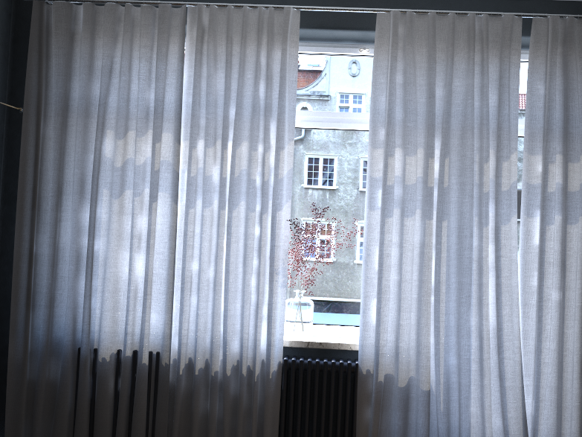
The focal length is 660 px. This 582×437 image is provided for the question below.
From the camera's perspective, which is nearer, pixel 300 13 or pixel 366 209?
pixel 366 209

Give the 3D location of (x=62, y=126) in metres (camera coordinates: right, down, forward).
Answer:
(-1.34, -0.54, 3.92)

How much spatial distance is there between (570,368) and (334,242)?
1552mm

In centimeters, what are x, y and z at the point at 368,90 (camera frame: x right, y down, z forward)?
(49, -82, 421)

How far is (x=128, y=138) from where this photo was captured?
12.9 ft

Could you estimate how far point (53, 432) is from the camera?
381cm

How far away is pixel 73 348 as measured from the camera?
3.85 m

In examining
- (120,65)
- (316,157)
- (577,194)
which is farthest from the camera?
(316,157)

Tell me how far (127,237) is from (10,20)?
5.12 feet

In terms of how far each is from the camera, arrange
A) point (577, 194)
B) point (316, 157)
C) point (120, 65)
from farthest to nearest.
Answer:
point (316, 157)
point (120, 65)
point (577, 194)

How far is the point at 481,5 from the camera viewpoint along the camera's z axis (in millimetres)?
3982

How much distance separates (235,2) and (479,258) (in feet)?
6.96

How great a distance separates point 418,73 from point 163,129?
5.00 ft

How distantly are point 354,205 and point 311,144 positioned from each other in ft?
1.58

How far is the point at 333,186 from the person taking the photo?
165 inches

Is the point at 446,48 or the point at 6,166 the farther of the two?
the point at 6,166

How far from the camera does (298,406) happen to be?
12.4 ft

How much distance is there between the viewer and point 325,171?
420 cm

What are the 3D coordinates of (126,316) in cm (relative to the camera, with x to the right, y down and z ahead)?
(-95, 56, 383)

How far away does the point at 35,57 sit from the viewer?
12.9ft

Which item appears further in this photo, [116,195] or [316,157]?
[316,157]

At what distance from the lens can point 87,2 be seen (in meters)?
3.94

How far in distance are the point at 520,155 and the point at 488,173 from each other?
22.1 inches
